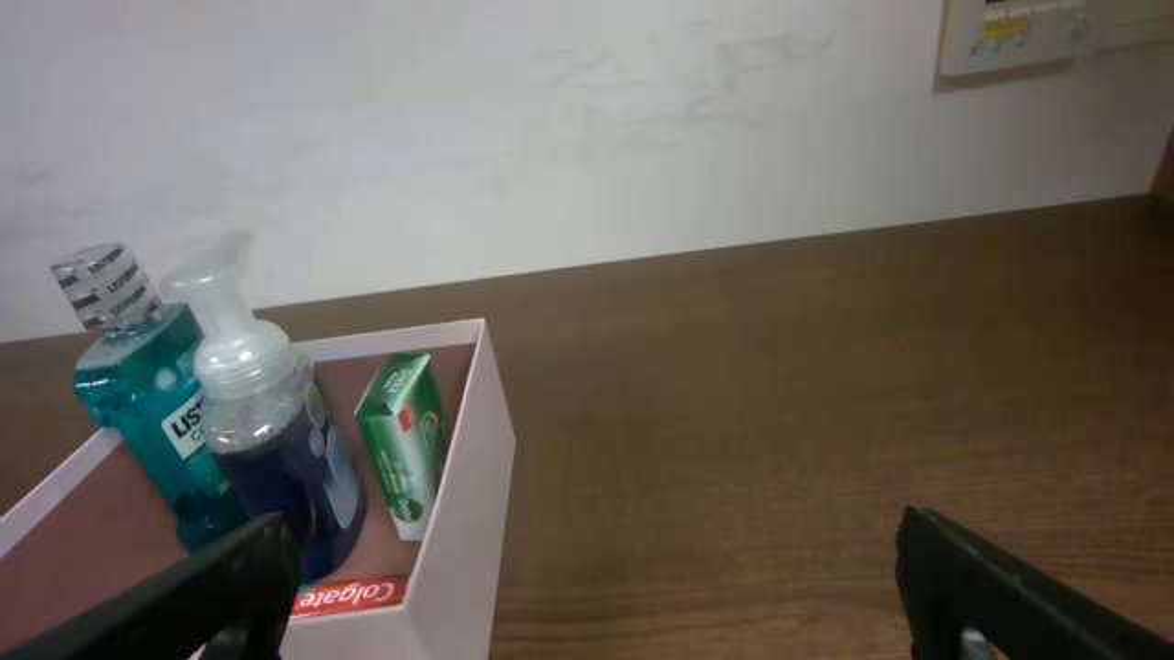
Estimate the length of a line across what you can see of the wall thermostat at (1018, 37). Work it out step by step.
True size ≈ 13.4 cm
Edge pixels: (943, 37), (1099, 37)
Size in pixels = 1099 - 943 = 156 px
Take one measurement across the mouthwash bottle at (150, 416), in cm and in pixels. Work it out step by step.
True size ≈ 15.9 cm
Edge pixels: (109, 245), (180, 539)
Size in pixels = √((180 - 109)² + (539 - 245)²) = 302 px
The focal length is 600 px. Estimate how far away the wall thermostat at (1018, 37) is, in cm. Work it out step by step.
Depth = focal length × true size / size in pixels = 600 × 13.4 / 156 = 51.5 cm
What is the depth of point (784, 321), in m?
0.473
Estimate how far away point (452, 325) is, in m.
0.347
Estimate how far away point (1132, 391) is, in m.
0.350
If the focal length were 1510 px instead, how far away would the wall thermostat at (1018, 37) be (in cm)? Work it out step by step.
Depth = focal length × true size / size in pixels = 1510 × 13.4 / 156 = 129.7 cm
